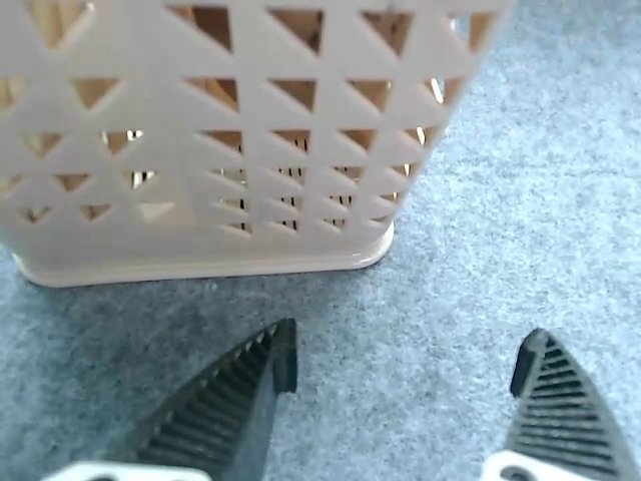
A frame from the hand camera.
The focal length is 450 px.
depth order the point at (336, 216) vs the point at (362, 262) - farther	The point at (362, 262)
more distant of the point at (418, 185) / the point at (235, 379)	The point at (418, 185)
the point at (557, 92) depth from viewpoint	23.9 cm
the point at (328, 205) range from camera	15.1 cm
